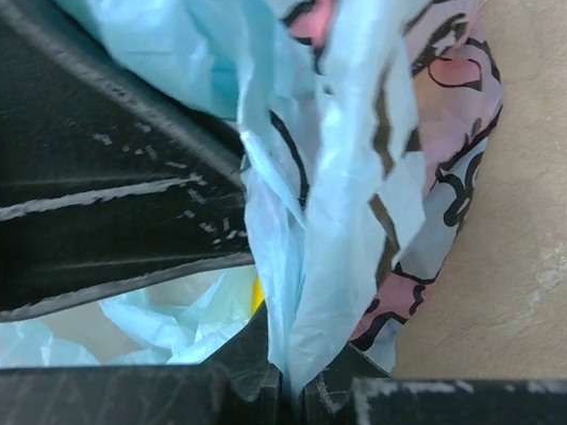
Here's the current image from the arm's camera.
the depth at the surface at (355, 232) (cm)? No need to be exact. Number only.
9
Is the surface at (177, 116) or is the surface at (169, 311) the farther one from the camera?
surface at (169, 311)
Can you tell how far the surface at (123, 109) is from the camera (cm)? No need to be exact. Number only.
9
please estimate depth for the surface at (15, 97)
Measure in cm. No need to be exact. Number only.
9
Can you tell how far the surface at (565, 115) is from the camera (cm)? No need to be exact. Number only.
14
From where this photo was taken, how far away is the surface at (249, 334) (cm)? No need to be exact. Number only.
10
